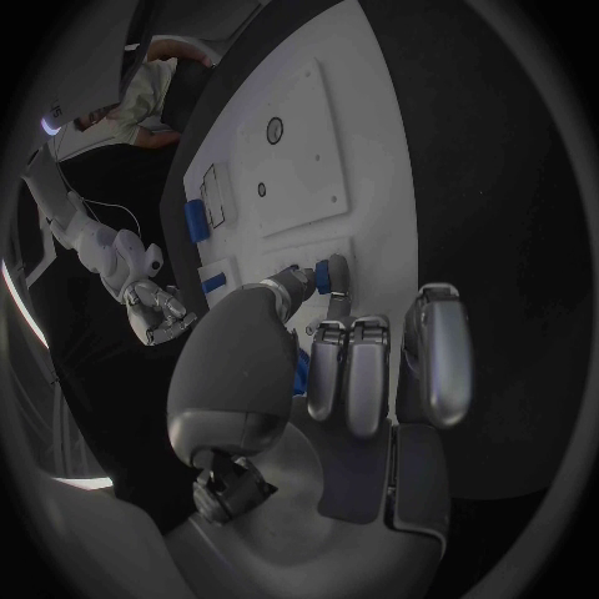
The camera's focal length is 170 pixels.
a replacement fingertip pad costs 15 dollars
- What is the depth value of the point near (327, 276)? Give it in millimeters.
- In camera coordinates, the point near (327, 276) has a depth of 131 millimetres.
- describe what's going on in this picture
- a fisheye view from a robot's hand shows its grey metal fingers over a white work surface, with a small blue piece near the fingertips. there are white panels and some blue items on the surface. off to the left there's another robot arm and part of a person.
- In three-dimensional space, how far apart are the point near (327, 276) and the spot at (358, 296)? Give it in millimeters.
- Taking depth into account, the point near (327, 276) and the spot at (358, 296) are 36 millimetres apart.
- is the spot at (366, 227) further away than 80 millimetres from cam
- Yep.
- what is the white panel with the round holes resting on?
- it's resting on the white work surface.
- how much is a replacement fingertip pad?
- it costs 15 dollars.
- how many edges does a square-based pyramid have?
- eight edges
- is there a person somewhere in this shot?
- yes, there is
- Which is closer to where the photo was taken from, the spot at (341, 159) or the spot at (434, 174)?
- Looking at the spot at (341, 159) and the spot at (434, 174), the camera sits closer to the spot at (434, 174).
